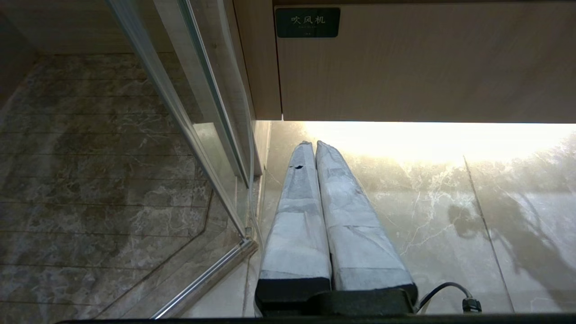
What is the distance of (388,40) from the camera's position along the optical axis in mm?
458

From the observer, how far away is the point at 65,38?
0.954 m

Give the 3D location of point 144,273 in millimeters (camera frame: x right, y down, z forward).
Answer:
(-307, 226, 620)

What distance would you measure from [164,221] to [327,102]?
0.457 m

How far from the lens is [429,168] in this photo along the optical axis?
74.8 cm

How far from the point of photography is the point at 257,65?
503 millimetres

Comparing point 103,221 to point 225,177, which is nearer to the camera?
point 225,177

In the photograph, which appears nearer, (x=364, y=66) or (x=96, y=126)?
(x=364, y=66)

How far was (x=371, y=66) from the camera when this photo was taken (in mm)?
497

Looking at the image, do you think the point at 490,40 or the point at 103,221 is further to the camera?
the point at 103,221

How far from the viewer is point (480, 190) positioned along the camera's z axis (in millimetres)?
708

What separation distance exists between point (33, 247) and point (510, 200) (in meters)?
1.113

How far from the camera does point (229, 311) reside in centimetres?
59.0

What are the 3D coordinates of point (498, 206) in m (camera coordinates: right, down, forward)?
(0.498, 0.092, 0.684)

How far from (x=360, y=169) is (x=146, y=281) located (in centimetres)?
56.0

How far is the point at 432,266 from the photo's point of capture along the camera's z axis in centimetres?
62.1

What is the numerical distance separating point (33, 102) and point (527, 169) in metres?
1.412
